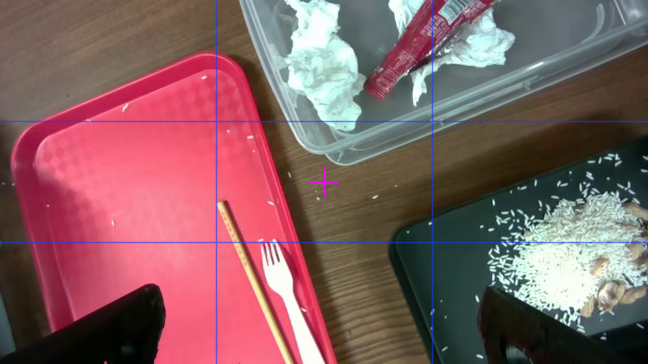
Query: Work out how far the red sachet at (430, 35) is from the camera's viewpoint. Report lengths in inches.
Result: approx. 11.5 inches
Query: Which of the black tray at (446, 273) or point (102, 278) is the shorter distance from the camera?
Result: the black tray at (446, 273)
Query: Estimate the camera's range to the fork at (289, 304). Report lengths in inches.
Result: approx. 12.9 inches
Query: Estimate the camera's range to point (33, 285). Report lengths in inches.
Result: approx. 14.9 inches
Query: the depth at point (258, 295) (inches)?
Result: approx. 13.2 inches
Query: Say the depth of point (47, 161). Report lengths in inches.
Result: approx. 15.1 inches
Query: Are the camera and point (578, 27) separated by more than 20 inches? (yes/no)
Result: no
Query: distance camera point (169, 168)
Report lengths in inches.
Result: approx. 14.2 inches
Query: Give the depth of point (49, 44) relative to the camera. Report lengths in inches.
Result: approx. 15.4 inches
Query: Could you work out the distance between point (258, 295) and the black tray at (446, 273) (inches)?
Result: approx. 7.3 inches
